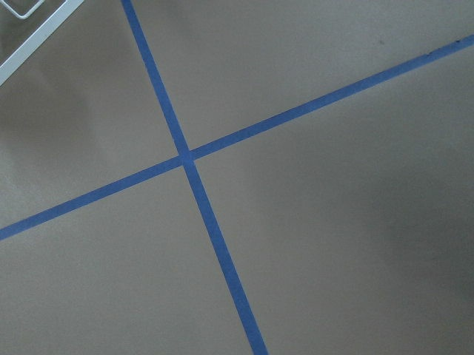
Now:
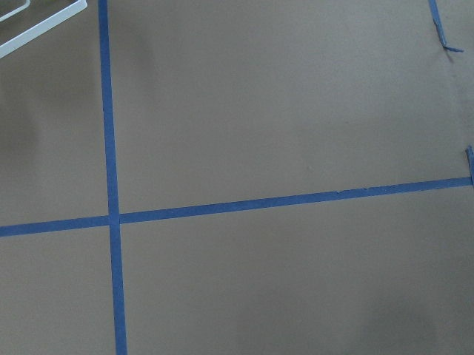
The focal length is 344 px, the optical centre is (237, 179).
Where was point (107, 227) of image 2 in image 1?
[181, 167]
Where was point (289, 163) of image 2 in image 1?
[357, 43]
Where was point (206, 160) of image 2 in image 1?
[263, 70]
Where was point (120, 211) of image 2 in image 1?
[190, 148]
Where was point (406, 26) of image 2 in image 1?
out of view
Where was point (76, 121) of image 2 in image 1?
[120, 78]
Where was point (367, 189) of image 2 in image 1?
[459, 41]
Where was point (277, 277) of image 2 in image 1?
[393, 163]
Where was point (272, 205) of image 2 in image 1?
[354, 90]
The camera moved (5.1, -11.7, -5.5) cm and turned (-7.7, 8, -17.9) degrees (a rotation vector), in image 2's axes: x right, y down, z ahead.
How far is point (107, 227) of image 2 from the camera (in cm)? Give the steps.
Match in image 1: (181, 167)
Lens distortion: small
With the camera's turn undone = (181, 167) rotated by (7.7, -8, 17.9) degrees = (144, 94)
Parallax in y = 94 - 227 = -133 px
Pixels from centre = 94 - 179 = -85 px
Depth = (focal length · move down - pixels from centre · move ahead) / parallax = (344 · (-11.7) - (-85) · (-5.5)) / (-133) = (-4024.8 - 467.5) / (-133) = -4492.3 / (-133) = 33.8 cm
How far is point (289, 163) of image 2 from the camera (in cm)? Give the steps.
Match in image 1: (357, 43)
Lens distortion: small
With the camera's turn undone = (357, 43) rotated by (7.7, -8, 17.9) degrees = (354, 33)
Parallax in y = 33 - 163 = -130 px
Pixels from centre = 33 - 179 = -146 px
Depth = (focal length · move down - pixels from centre · move ahead) / parallax = (344 · (-11.7) - (-146) · (-5.5)) / (-130) = (-4024.8 - 803) / (-130) = -4827.8 / (-130) = 37.1 cm
